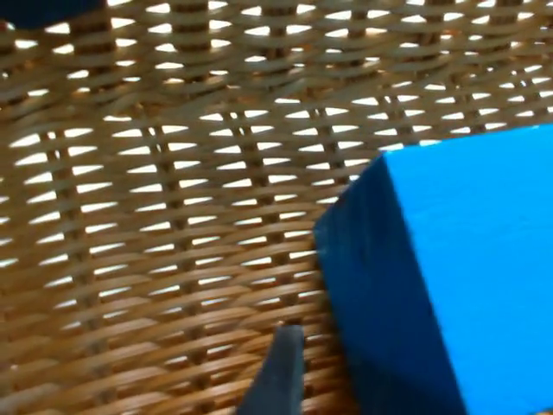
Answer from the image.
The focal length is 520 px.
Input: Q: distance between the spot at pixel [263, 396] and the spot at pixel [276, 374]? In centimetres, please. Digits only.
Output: 0.7
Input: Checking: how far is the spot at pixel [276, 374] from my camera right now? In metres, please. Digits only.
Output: 0.093
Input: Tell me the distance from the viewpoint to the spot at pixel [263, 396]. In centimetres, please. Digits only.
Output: 8.7
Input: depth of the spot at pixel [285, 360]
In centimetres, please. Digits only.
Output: 9.8
